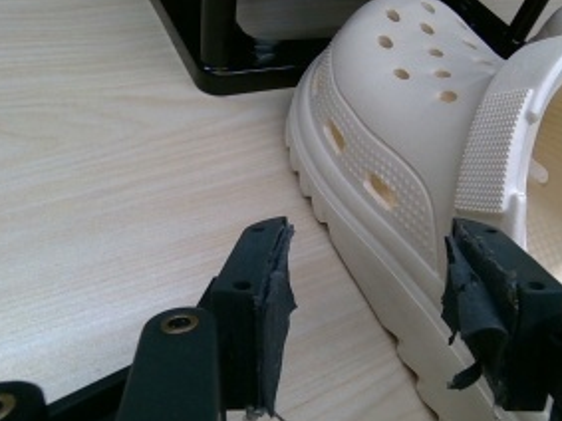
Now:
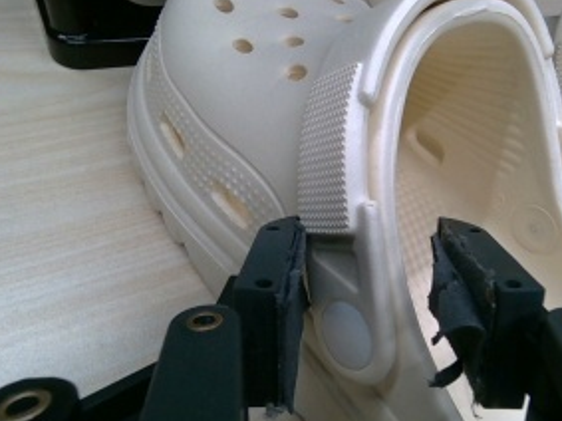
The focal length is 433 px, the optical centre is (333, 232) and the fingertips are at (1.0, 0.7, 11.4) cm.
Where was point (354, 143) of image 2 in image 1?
[516, 148]
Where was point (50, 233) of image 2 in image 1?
[221, 233]
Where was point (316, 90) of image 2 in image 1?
[485, 106]
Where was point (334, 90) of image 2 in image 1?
[504, 107]
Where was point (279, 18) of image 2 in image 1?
[428, 56]
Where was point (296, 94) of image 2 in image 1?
[449, 112]
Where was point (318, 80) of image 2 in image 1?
[487, 99]
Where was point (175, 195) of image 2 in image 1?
[329, 183]
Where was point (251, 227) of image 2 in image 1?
[396, 209]
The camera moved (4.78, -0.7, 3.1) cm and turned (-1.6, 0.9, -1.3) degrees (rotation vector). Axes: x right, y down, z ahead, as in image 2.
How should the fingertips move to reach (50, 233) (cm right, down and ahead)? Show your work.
In image 1: (221, 233)
Lens distortion: small
Corrected for the turn = (221, 233) rotated by (1.6, -0.9, 1.3) degrees = (214, 218)
Disparity in x = 214 - 50 = 164 px
Pixels from centre = 214 - 333 = -119 px
Depth = (focal length · move right - pixels from centre · move ahead) / disparity = (433 · 4.78 - (-119) · 3.1) / 164 = (2069.74 - (-368.9)) / 164 = 2438.64 / 164 = 14.9 cm
Right of the camera ≈ -9.9 cm
Down from the camera ≈ 0.0 cm
From the fingertips = (right, down, depth) - fingertips = (-9.9, 0.0, 14.9) - (1.0, 0.7, 11.4) = (-10.9, -0.7, 3.5) cm
Would the fingertips close on that exact spot? no
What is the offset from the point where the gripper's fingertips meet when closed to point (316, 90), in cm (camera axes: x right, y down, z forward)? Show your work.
In image 1: (485, 106)
Lens distortion: small
Corrected for the turn = (485, 106) rotated by (1.6, -0.9, 1.3) degrees = (482, 97)
Disparity in x = 482 - 316 = 166 px
Pixels from centre = 482 - 333 = 149 px
Depth = (focal length · move right - pixels from centre · move ahead) / disparity = (433 · 4.78 - 149 · 3.1) / 166 = (2069.74 - 461.9) / 166 = 1607.84 / 166 = 9.7 cm
Right of the camera = (x - centre x) · depth / focal length = (316 - 333) · 9.7 / 433 = -0.4 cm
Down from the camera = (y - centre y) · depth / focal length = (90 - 232) · 9.7 / 433 = -3.2 cm
From the fingertips = (right, down, depth) - fingertips = (-0.4, -3.2, 9.7) - (1.0, 0.7, 11.4) = (-1.4, -3.9, -1.7) cm
Would the fingertips close on that exact spot? no
